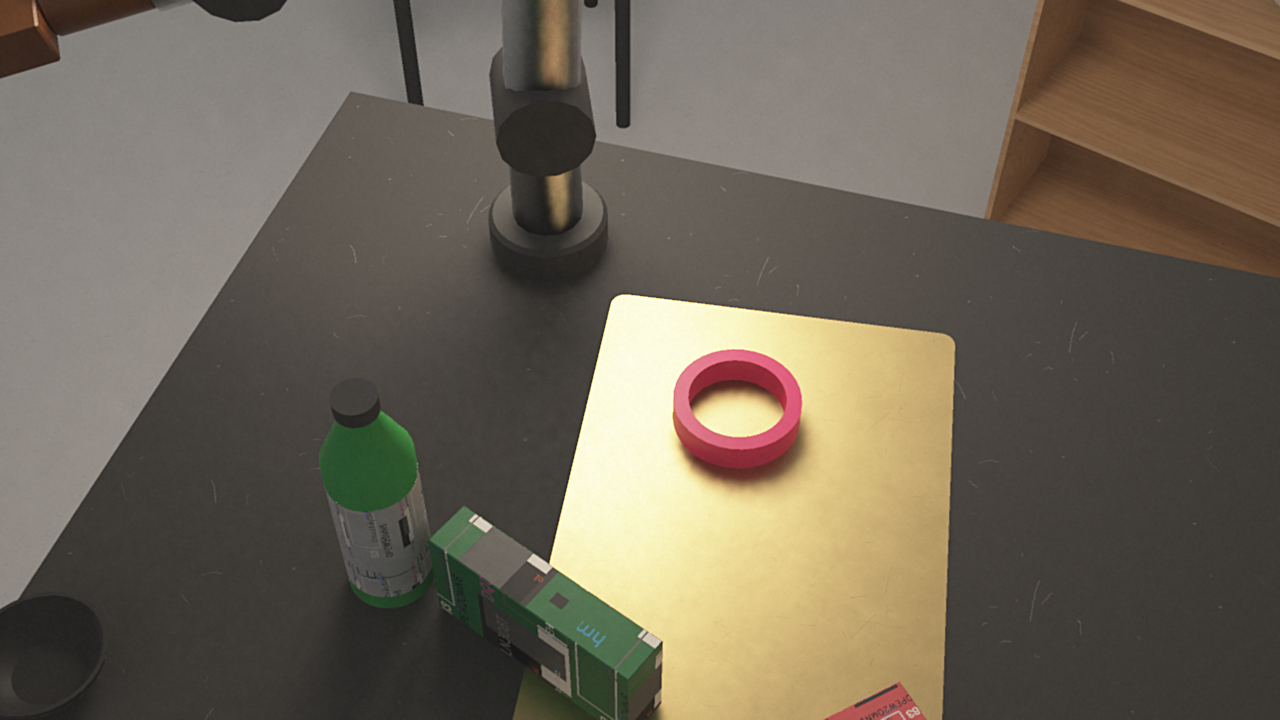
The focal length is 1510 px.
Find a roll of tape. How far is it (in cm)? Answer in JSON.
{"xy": [735, 446], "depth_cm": 112.7}
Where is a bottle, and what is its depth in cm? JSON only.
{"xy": [375, 498], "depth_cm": 96.3}
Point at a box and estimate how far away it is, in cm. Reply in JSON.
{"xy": [546, 620], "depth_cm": 96.0}
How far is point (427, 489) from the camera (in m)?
1.13
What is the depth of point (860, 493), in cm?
112.8
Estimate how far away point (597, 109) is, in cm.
287.0
